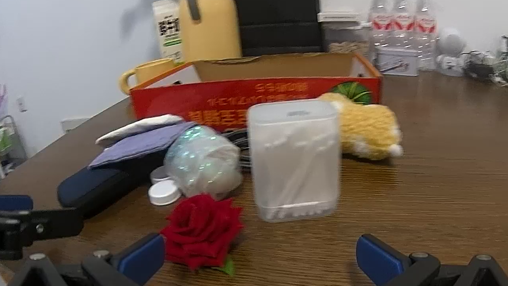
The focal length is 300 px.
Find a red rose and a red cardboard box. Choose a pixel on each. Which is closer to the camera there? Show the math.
Red rose: pixel (200, 231), depth ≈ 18.2 cm
Red cardboard box: pixel (213, 94), depth ≈ 35.2 cm
Comparison: 18.2 < 35.2
Answer: red rose
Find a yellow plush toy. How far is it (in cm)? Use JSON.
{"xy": [370, 131], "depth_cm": 26.7}
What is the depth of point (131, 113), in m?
0.54
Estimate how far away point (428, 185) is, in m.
0.24
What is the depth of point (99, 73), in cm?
102.3
